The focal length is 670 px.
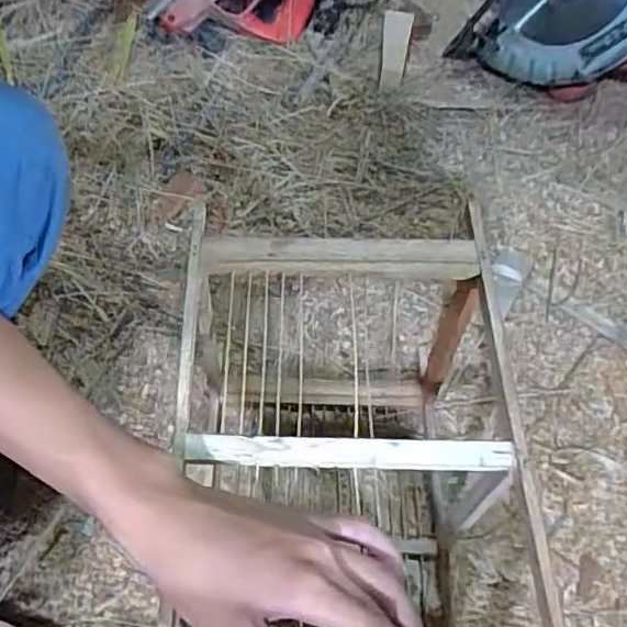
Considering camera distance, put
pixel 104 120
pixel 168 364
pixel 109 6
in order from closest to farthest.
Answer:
pixel 168 364 < pixel 104 120 < pixel 109 6

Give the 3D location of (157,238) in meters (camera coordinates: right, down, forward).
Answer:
(-0.179, -0.085, 0.747)

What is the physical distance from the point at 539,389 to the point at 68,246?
1.717 feet

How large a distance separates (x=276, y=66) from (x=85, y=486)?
0.746 m

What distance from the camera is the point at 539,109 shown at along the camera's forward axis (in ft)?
2.880

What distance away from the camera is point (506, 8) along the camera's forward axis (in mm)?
840

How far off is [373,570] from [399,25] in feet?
2.612

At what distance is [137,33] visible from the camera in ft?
3.047

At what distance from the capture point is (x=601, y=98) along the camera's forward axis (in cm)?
91.9

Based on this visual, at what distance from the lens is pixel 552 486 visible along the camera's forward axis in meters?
0.633

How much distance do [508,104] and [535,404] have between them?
40.0 centimetres

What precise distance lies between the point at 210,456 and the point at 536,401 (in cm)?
40.2

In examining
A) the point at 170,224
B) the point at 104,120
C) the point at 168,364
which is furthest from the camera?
the point at 104,120

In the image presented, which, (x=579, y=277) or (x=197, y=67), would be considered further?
(x=197, y=67)

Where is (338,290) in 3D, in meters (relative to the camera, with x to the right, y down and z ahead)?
(0.024, -0.024, 0.716)

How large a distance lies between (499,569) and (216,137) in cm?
56.6

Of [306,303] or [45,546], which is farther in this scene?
[306,303]

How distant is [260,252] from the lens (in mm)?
474

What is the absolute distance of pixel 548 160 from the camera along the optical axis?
84.7 cm

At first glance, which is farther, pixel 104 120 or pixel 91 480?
pixel 104 120

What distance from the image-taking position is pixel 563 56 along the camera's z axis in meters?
0.820

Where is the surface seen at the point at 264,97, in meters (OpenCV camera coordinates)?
(-0.068, -0.286, 0.884)

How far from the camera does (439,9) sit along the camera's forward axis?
1029 millimetres
